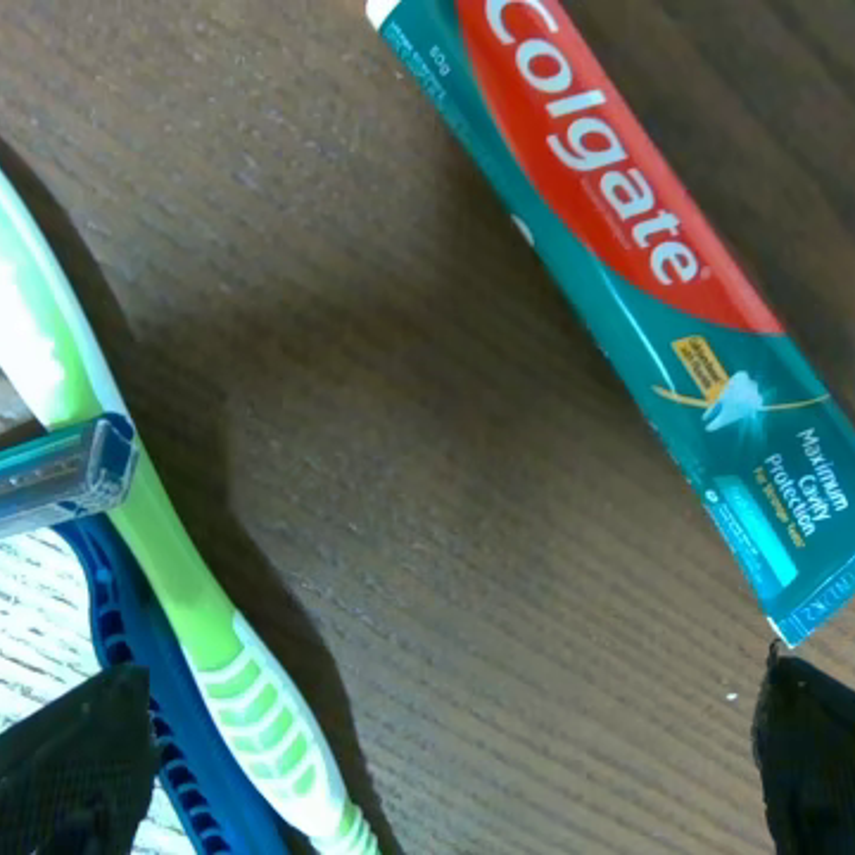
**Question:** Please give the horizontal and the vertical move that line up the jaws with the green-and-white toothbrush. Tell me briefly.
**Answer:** Approximately 60 mm left and 45 mm up.

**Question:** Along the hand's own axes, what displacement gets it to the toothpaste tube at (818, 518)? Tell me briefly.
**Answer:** It needs 66 mm right, 0 mm up and 41 mm forward.

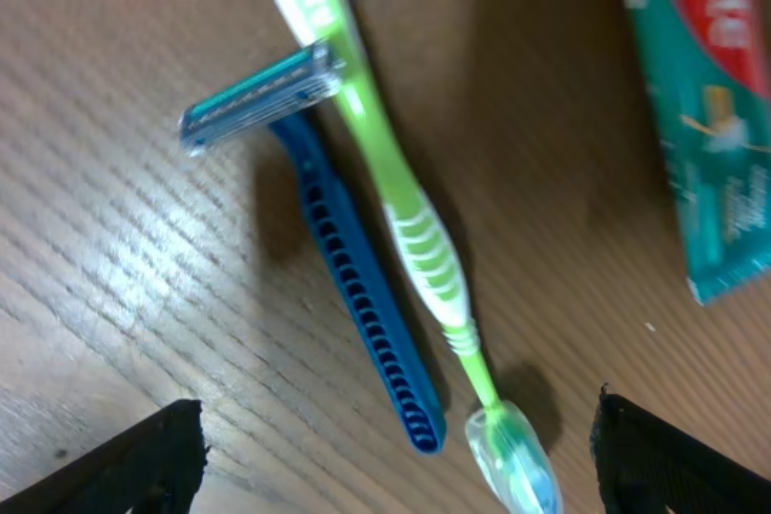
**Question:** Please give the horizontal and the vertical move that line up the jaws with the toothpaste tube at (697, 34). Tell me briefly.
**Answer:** Approximately 71 mm right and 72 mm up.

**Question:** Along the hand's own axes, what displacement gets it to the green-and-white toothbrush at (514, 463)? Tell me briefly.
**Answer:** It needs 37 mm right, 40 mm down and 23 mm forward.

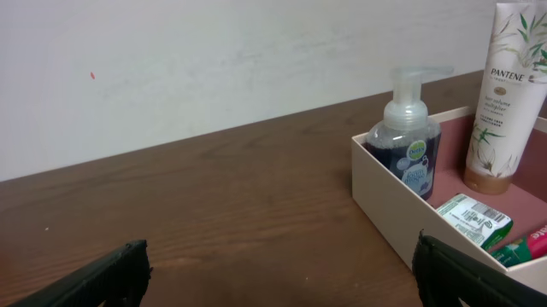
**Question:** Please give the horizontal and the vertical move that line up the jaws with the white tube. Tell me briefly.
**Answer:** Approximately 233 mm right and 11 mm up.

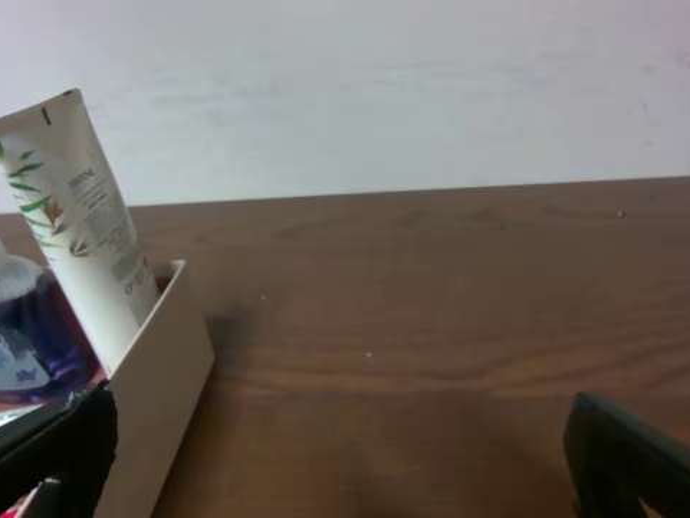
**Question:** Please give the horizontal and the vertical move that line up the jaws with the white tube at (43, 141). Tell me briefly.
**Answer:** Approximately 144 mm left and 28 mm up.

